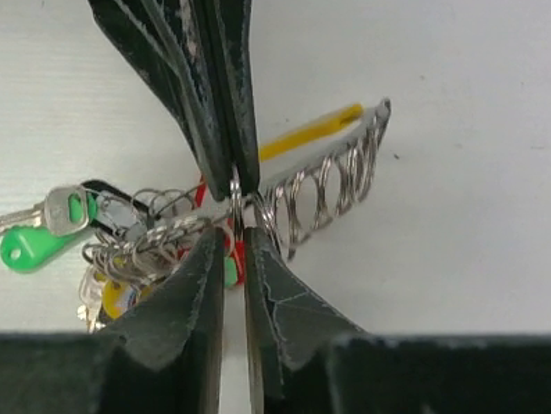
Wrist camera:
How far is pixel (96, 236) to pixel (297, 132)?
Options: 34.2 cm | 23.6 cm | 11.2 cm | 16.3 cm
11.2 cm

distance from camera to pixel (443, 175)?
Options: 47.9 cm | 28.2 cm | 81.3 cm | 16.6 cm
28.2 cm

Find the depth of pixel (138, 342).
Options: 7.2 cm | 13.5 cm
7.2 cm

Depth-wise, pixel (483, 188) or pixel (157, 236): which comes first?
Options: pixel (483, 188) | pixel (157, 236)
pixel (157, 236)

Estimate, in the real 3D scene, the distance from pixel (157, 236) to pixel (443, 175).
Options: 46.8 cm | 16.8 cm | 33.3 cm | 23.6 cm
16.8 cm

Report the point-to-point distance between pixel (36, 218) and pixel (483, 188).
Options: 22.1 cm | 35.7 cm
22.1 cm

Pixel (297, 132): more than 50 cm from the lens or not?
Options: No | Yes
No

